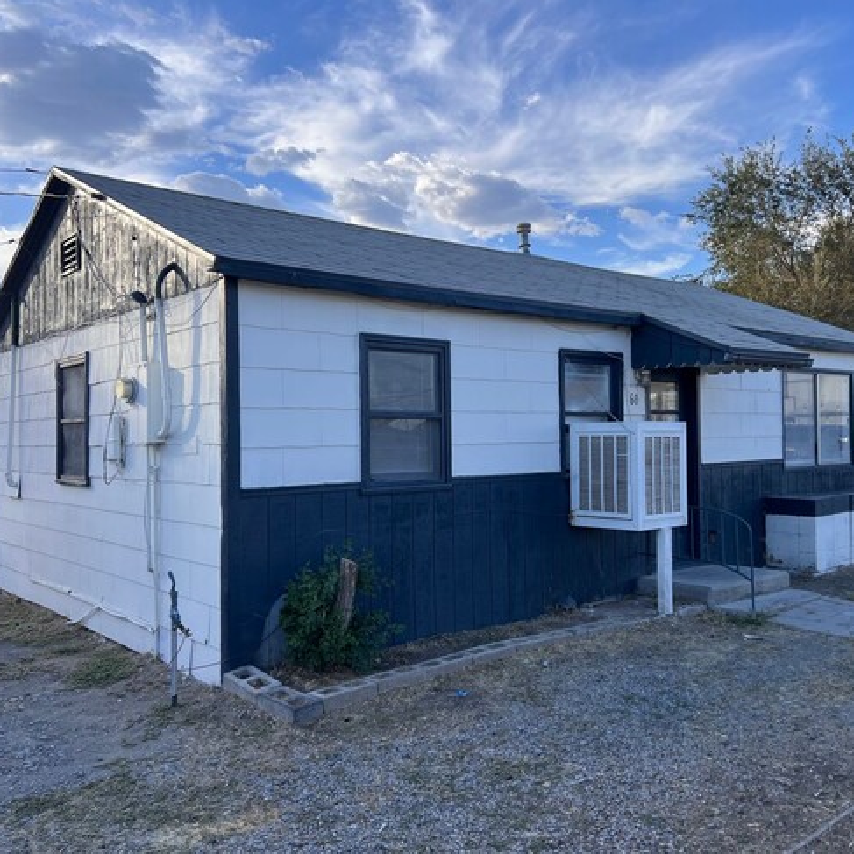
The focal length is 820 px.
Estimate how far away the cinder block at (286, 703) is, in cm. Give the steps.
Edges: (256, 696), (323, 715)
Actual size ≈ 40.2 cm
Size in the image = √((323 − 256)² + (715 − 696)²) = 70 px
Depth = focal length × actual size / size in the image = 820 × 40.2 / 70 = 470.9 cm
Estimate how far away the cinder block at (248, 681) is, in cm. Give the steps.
Edges: (221, 681), (282, 686)
Actual size ≈ 38.4 cm
Size in the image = √((282 − 221)² + (686 − 681)²) = 61 px
Depth = focal length × actual size / size in the image = 820 × 38.4 / 61 = 516.2 cm
